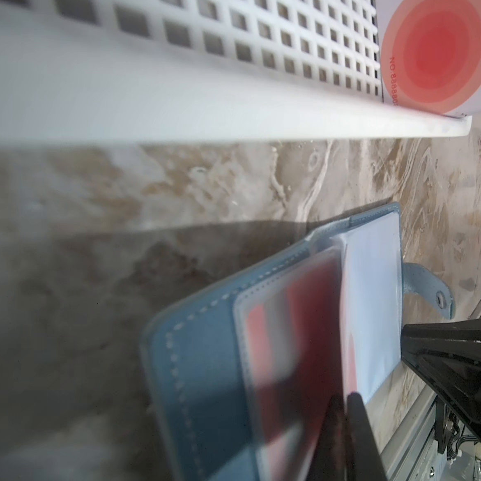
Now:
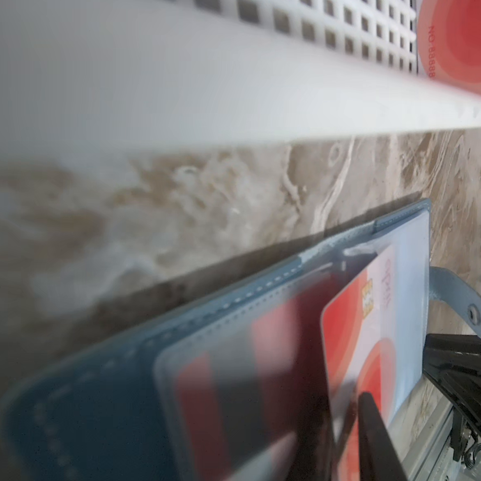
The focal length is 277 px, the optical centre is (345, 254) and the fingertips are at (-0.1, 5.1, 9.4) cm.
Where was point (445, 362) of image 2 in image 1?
[421, 347]
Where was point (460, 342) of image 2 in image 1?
[432, 329]
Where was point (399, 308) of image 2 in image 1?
[374, 297]
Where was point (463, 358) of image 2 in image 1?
[436, 343]
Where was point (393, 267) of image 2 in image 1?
[367, 256]
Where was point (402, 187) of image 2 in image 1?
[374, 190]
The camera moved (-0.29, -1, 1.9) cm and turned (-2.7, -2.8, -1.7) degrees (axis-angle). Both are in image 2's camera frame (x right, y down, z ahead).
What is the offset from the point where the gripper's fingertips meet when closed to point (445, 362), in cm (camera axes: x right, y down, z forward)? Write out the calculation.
In image 1: (421, 347)
Lens distortion: small
Without the rotation = (421, 347) rotated by (2.7, 2.8, 1.7) degrees = (432, 336)
Parallax in y = 336 - 362 = -26 px
Pixels from centre = 336 - 254 = 82 px
Depth = (focal length * move down - pixels from centre * move ahead) / parallax = (277 * (-1) - 82 * 1.9) / (-26) = (-277 - 155.8) / (-26) = -432.8 / (-26) = 16.6 cm
Right of the camera ≈ 6.1 cm
Down from the camera ≈ 6.1 cm
Offset = (right, down, depth) - fingertips = (6.1, 6.1, 16.6) - (-0.1, 5.1, 9.4) = (6.2, 1.0, 7.2) cm
Between the fingers? no
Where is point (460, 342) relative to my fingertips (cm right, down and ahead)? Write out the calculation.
In image 1: (432, 329)
Lens distortion: small
Without the rotation = (432, 329) rotated by (2.7, 2.8, 1.7) degrees = (444, 319)
Parallax in y = 319 - 342 = -23 px
Pixels from centre = 319 - 254 = 65 px
Depth = (focal length * move down - pixels from centre * move ahead) / parallax = (277 * (-1) - 65 * 1.9) / (-23) = (-277 - 123.5) / (-23) = -400.5 / (-23) = 17.4 cm
Right of the camera ≈ 7.2 cm
Down from the camera ≈ 5.2 cm
Offset = (right, down, depth) - fingertips = (7.2, 5.2, 17.4) - (-0.1, 5.1, 9.4) = (7.3, 0.1, 8.0) cm
Between the fingers? no
